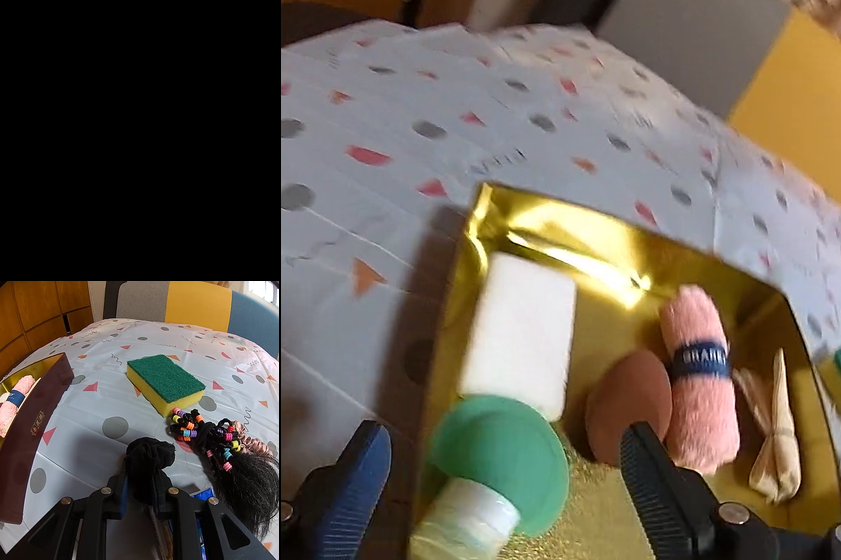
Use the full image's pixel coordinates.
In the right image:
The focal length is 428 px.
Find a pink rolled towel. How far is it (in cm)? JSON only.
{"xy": [702, 376], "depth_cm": 24.2}
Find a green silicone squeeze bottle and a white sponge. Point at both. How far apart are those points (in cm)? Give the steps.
Green silicone squeeze bottle: pixel (497, 466), depth ≈ 18.0 cm
White sponge: pixel (521, 341), depth ≈ 23.8 cm
Difference in the image plane ≈ 5.3 cm
Depth difference = 23.8 - 18.0 = 5.8 cm
Distance = sqrt(difference in the image plane^2 + depth difference^2) = sqrt(5.3^2 + 5.8^2) = 7.9 cm
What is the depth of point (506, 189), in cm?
27.5
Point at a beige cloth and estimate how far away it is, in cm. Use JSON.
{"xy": [778, 439], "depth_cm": 23.7}
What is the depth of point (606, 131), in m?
0.48
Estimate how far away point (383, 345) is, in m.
0.23
